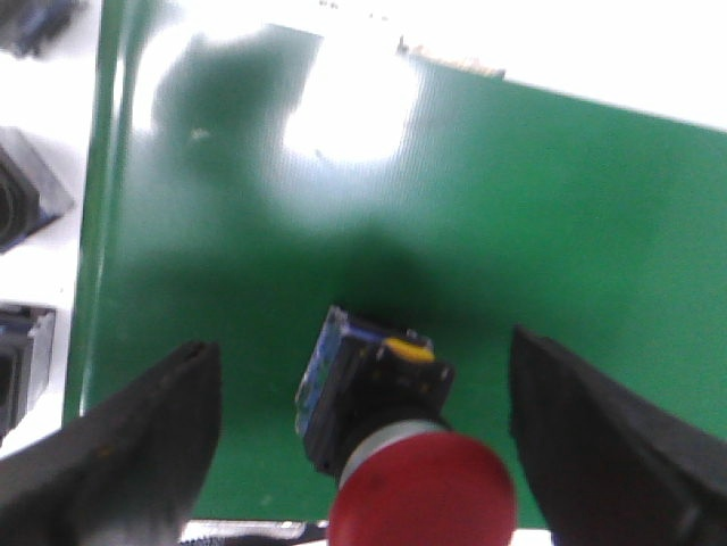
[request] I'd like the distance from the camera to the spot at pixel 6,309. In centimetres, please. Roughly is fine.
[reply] Approximately 21 centimetres
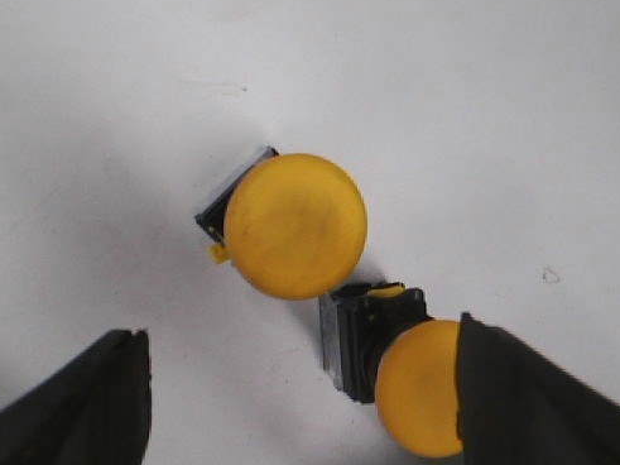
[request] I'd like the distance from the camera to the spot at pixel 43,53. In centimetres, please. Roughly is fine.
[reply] Approximately 21 centimetres
